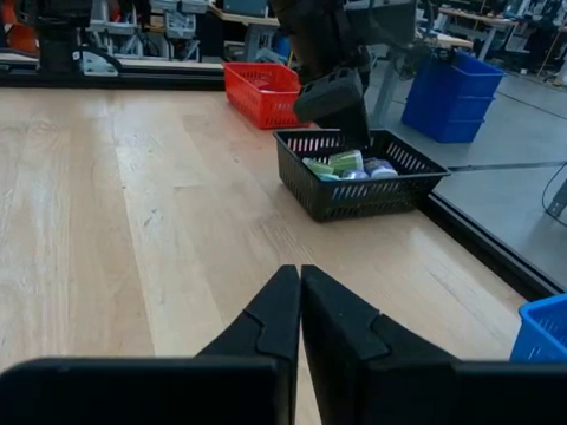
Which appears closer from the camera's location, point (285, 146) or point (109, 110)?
point (285, 146)

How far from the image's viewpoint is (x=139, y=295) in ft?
0.86

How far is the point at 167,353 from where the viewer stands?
0.23 meters

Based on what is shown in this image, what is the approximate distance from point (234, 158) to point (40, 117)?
9.96 inches

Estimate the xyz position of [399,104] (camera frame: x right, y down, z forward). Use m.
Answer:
(0.960, -0.896, 3.246)

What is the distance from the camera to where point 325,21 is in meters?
0.33

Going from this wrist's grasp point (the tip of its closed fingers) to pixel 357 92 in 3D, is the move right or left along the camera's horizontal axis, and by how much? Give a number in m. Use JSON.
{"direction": "right", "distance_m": 0.055}

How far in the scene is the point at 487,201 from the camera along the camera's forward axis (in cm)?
222.8

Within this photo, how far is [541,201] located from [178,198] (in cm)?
254.5

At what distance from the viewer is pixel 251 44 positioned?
7.592 feet

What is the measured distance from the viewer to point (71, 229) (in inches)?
11.93

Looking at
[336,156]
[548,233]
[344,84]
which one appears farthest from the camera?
[548,233]

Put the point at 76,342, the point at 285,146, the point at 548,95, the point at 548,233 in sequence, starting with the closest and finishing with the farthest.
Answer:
1. the point at 76,342
2. the point at 285,146
3. the point at 548,233
4. the point at 548,95

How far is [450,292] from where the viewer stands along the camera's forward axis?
0.32 meters

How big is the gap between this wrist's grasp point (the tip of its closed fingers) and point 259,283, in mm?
186

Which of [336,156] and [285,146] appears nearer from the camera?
[285,146]

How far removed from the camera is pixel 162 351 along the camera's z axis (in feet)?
0.75

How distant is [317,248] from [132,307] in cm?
16.0

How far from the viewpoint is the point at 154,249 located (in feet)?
0.99

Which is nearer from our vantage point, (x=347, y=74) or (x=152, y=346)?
(x=152, y=346)

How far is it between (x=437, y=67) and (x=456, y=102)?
0.934ft

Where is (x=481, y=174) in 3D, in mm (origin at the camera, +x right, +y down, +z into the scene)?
(1263, -246, 2529)

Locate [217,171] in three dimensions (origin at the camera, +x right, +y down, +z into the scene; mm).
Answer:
(-73, -45, 422)

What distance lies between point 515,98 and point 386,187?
14.321ft

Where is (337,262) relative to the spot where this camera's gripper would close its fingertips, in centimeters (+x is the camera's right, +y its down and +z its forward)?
(4.1, 2.4, 21.9)

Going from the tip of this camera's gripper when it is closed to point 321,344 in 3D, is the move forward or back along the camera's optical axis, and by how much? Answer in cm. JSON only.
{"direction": "back", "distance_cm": 2.9}

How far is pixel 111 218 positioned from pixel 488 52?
568.4 centimetres
